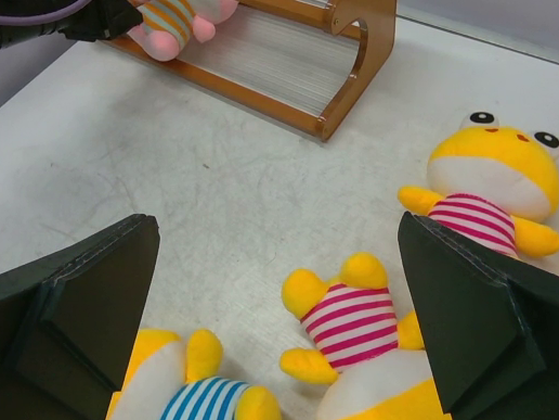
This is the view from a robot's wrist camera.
Q: If you covered the half of the photo that does show the yellow pink-striped toy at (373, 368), which half would stay visible, right or left?
A: left
Q: If the yellow pink-striped toy were nudged away from the picture's centre line, which way would it travel, left or right?
A: right
